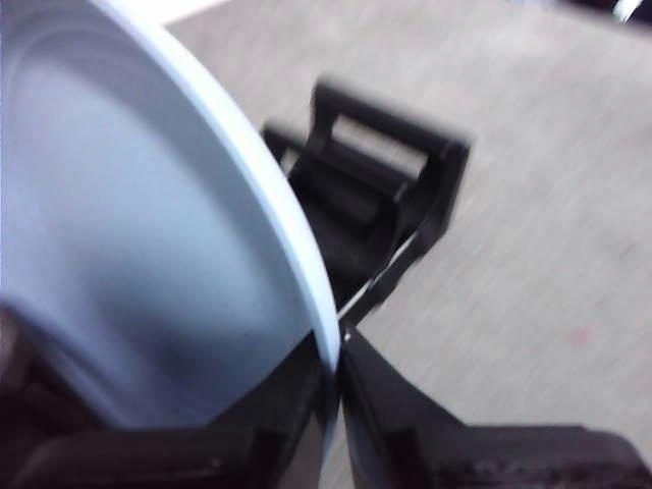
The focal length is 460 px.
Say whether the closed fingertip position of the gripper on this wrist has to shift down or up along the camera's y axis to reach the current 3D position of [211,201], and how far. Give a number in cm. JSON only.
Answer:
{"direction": "up", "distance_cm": 3.9}

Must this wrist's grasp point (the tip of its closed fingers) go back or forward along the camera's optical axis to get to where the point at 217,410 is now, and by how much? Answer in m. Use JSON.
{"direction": "forward", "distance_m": 0.032}

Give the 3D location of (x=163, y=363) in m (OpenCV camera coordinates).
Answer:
(-0.063, 0.044, 0.171)

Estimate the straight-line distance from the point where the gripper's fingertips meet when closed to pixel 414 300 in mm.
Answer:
167

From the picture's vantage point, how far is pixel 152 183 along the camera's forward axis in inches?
5.32

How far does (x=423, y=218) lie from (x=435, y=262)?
0.03m

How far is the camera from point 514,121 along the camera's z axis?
16.36 inches

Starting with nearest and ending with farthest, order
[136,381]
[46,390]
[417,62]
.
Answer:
[136,381] < [46,390] < [417,62]

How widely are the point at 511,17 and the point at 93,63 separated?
55.3 cm

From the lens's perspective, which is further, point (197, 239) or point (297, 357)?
point (197, 239)

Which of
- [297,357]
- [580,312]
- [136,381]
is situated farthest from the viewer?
[580,312]

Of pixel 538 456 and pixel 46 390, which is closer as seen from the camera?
pixel 538 456

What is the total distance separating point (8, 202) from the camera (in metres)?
0.17

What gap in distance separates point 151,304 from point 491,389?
18.4 centimetres

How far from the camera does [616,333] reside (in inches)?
10.82

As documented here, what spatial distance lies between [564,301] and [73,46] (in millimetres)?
285

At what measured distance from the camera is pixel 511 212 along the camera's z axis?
34.3 cm

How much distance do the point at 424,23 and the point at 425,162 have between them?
32.9cm

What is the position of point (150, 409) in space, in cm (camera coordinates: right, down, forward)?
(-7.1, 6.4, 18.1)

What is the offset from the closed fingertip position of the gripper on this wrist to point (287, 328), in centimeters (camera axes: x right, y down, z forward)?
(-1.3, -0.3, -0.1)

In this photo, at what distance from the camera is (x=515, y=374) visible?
258 mm

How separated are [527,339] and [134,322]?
0.21 metres

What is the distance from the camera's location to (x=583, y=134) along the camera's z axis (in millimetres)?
403

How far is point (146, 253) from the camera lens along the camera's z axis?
149 millimetres

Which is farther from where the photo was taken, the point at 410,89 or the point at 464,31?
the point at 464,31

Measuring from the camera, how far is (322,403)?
0.11 meters

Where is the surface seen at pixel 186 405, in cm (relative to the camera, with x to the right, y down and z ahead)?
(-5.5, 6.0, 17.3)
